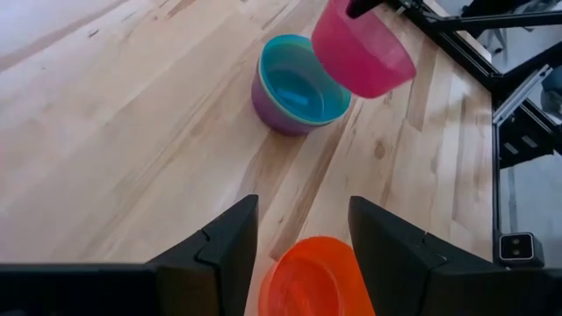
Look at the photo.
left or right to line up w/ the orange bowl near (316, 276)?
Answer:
Right, no doubt.
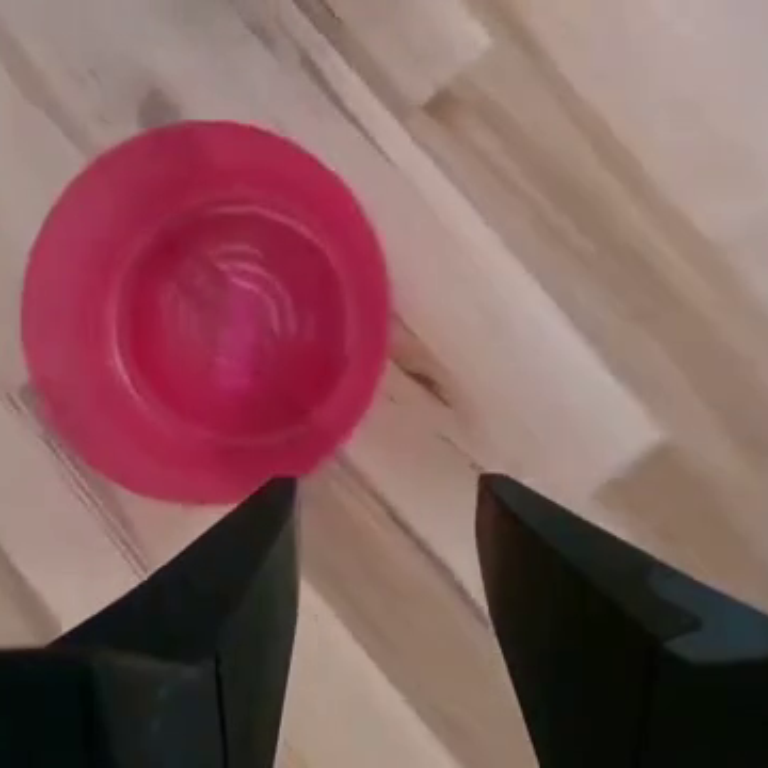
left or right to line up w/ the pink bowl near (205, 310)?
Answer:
Left, no doubt.
